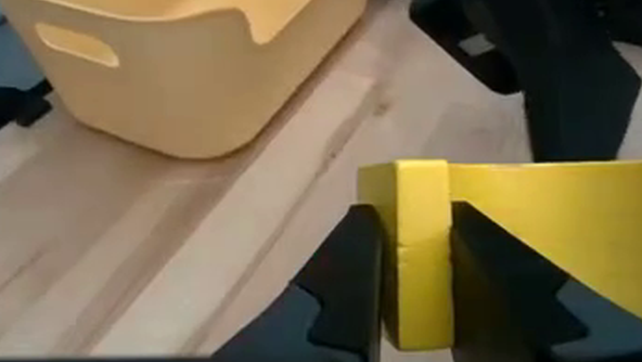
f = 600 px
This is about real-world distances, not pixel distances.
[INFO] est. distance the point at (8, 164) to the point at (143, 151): 0.090 m
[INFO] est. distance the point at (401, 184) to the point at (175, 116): 0.290 m
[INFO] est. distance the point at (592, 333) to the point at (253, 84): 0.322 m
